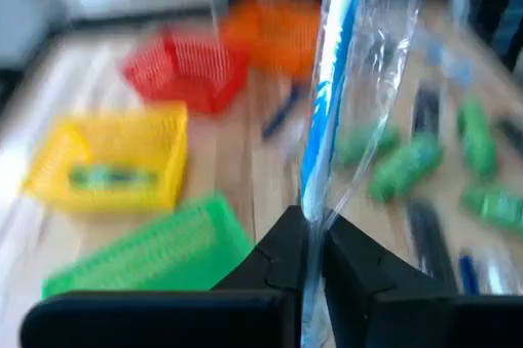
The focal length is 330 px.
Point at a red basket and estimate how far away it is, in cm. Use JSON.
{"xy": [186, 69], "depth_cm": 50.6}
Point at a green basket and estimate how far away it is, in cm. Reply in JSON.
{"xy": [179, 255], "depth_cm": 29.5}
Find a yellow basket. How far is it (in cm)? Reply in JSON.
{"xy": [138, 141], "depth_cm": 39.4}
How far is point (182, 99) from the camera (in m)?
0.430
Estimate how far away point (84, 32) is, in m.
0.624
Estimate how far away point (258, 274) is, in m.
0.063
